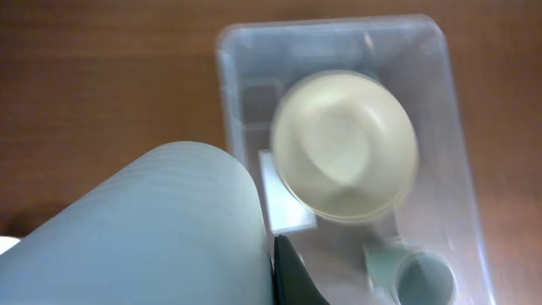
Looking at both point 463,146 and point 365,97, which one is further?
point 463,146

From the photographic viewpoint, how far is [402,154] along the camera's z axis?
0.389 m

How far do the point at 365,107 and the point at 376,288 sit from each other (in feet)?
0.923

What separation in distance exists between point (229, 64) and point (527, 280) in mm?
590

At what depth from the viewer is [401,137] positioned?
1.276ft

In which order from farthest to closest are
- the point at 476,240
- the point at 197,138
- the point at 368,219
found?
the point at 476,240, the point at 197,138, the point at 368,219

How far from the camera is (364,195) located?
40.1cm

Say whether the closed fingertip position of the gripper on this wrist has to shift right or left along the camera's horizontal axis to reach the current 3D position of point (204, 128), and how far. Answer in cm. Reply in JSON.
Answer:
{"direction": "left", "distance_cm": 10.4}

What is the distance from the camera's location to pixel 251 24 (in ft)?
1.514

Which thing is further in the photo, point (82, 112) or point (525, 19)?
point (525, 19)

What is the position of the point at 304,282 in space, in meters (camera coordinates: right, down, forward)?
(0.008, 0.030, 0.063)

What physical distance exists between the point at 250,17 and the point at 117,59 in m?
0.225

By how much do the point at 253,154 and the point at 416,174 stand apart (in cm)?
27.5

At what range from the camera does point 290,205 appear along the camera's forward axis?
430mm

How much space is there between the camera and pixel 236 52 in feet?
1.102

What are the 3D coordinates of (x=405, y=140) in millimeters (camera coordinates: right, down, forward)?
(189, -19, 387)

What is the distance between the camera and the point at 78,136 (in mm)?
409

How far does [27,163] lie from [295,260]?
48.6cm

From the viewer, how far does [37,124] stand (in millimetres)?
405

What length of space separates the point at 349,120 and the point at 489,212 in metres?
0.299

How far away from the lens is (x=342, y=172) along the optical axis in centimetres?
42.1

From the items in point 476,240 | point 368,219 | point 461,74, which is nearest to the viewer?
point 368,219

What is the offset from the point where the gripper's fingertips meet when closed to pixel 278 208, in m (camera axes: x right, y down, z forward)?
(0.011, 0.052, 0.332)

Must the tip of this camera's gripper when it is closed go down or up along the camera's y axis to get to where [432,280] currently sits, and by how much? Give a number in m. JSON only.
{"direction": "down", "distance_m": 0.128}

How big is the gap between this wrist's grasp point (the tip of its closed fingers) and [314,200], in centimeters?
29.8

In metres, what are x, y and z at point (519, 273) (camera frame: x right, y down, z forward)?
(0.417, 0.201, 0.458)

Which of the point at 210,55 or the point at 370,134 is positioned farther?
the point at 210,55
